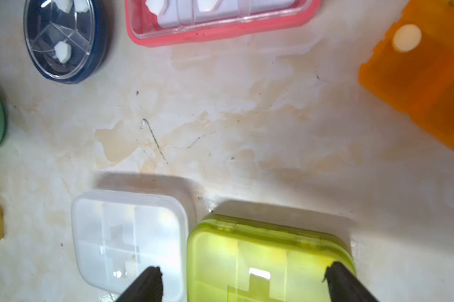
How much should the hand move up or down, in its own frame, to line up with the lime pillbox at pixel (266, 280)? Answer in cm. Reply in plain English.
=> The gripper should go 3.4 centimeters down.
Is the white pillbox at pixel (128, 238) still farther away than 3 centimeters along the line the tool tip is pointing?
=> yes
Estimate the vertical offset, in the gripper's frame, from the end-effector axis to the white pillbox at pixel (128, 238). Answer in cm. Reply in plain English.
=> Move 3.6 centimeters down.
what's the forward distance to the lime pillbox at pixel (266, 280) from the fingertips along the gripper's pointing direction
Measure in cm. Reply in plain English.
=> Roughly 2.4 centimeters ahead of the tips.
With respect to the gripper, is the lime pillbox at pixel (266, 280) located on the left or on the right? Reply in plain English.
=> Hmm, right.
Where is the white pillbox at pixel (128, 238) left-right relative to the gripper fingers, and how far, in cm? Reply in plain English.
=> About 8.2 centimeters to the left, I think.
